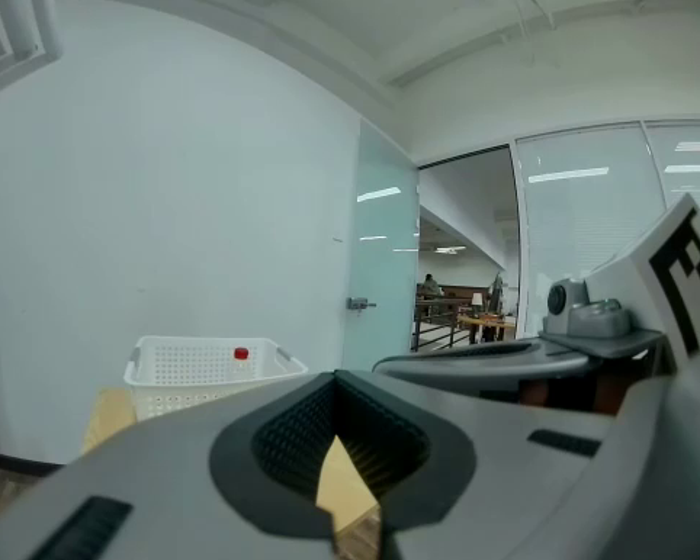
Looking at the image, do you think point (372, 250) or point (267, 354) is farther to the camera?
point (372, 250)

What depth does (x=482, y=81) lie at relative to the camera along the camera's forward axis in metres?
1.468

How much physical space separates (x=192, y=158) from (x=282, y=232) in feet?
1.880

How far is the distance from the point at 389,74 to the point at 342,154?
1.394 m

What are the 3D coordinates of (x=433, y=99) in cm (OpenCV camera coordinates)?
(92.3, -188.5, 182.7)

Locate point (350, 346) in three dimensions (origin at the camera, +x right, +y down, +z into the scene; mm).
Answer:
(8, 443, 1447)

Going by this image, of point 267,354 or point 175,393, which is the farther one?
point 267,354

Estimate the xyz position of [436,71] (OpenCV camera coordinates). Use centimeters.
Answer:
(102.1, -229.2, 177.3)

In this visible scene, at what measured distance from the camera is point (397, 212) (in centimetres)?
173.7

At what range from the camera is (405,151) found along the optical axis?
2.010m

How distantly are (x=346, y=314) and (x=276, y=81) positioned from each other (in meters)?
1.505

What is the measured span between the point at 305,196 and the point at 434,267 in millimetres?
3973

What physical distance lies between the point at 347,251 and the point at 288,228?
0.468 meters

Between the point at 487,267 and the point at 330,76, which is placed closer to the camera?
the point at 330,76

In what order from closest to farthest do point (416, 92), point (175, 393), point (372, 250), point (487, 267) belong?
point (175, 393) → point (372, 250) → point (416, 92) → point (487, 267)

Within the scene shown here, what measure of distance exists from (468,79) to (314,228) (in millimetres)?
2225

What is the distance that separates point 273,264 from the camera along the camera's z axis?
109.8cm

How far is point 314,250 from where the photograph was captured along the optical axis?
4.177ft

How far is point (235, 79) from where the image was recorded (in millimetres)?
794

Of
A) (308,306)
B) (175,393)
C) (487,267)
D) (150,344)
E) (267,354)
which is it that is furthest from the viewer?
(487,267)

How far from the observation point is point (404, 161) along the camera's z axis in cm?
180.5

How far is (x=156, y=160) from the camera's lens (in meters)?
0.636

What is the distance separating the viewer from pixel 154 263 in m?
0.698
